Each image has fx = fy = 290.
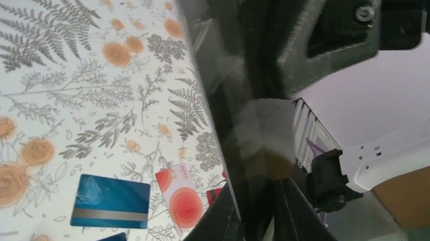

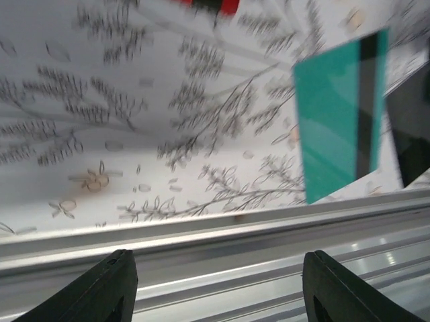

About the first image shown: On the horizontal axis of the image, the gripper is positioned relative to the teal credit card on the right.
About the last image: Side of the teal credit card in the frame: right.
